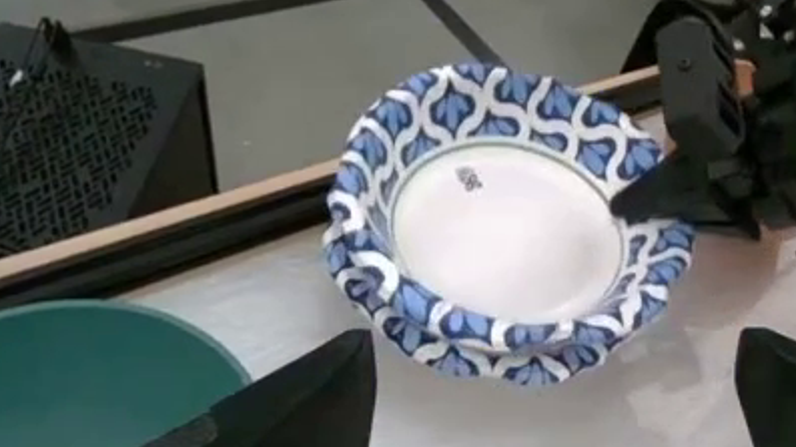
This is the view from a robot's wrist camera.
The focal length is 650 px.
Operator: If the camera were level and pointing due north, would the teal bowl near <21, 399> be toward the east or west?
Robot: west
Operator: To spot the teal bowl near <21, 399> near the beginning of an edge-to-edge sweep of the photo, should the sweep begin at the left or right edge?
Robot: left
